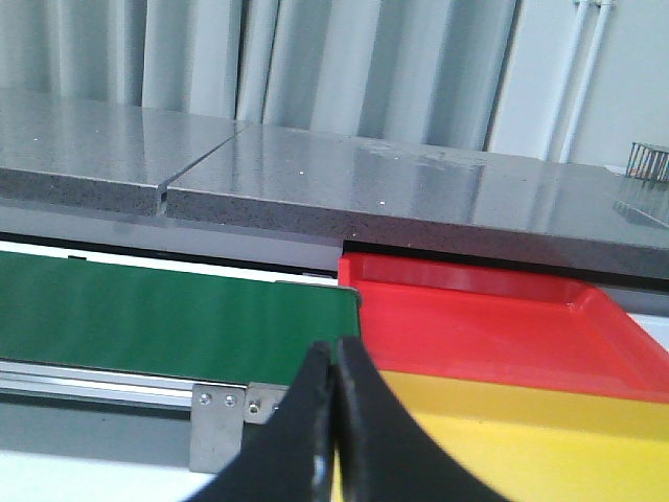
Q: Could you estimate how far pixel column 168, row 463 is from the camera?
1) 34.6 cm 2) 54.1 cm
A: 1
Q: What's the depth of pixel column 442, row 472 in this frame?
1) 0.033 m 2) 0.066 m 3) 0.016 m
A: 2
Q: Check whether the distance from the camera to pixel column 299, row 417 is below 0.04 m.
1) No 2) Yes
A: 1
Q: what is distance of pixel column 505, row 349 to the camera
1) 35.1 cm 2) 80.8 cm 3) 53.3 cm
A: 3
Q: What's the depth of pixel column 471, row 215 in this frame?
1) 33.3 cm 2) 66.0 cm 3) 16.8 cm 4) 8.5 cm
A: 2
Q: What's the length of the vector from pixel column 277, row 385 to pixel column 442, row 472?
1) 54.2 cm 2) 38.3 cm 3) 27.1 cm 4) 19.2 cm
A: 3
